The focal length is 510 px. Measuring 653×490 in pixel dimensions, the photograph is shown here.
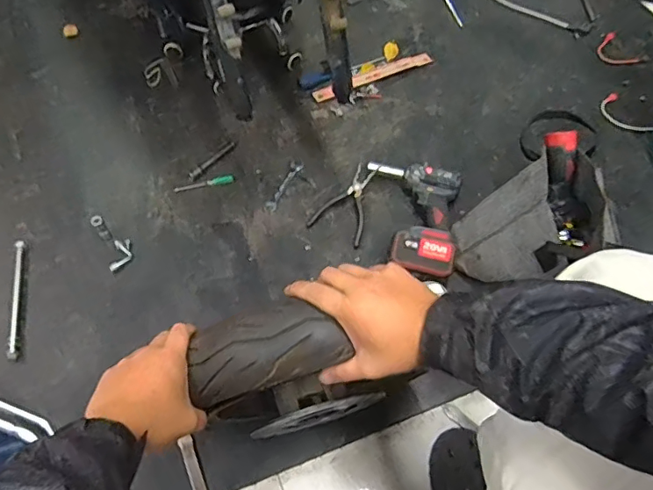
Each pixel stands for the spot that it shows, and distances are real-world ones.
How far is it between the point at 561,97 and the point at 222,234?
2.923 feet

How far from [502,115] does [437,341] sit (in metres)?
0.888

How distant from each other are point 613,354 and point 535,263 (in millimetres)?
452

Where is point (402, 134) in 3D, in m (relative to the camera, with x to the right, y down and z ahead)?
(0.173, -0.252, 1.161)

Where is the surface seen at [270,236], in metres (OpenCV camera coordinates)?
(-0.110, -0.016, 1.006)

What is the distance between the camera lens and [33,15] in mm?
1321

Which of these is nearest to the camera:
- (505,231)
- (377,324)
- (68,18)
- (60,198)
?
(377,324)

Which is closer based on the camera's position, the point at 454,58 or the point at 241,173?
the point at 241,173

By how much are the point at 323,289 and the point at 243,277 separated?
18.88 inches

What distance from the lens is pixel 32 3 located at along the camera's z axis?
135.1cm

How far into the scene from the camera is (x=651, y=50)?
1.305 m

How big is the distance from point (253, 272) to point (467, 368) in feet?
1.932

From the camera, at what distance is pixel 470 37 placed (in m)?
1.325

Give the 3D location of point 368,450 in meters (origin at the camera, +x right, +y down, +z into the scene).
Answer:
(0.067, 0.327, 0.811)

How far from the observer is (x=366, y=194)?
3.449 feet

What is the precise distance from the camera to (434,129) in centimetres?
116.0

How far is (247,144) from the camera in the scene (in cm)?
112.3

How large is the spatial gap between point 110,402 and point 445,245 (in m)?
0.633

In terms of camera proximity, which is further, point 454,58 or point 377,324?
point 454,58

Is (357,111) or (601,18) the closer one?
(357,111)

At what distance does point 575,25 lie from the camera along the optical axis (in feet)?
4.376

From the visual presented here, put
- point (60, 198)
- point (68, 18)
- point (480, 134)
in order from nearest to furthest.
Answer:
1. point (60, 198)
2. point (480, 134)
3. point (68, 18)

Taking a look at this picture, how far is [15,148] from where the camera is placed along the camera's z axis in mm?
1087
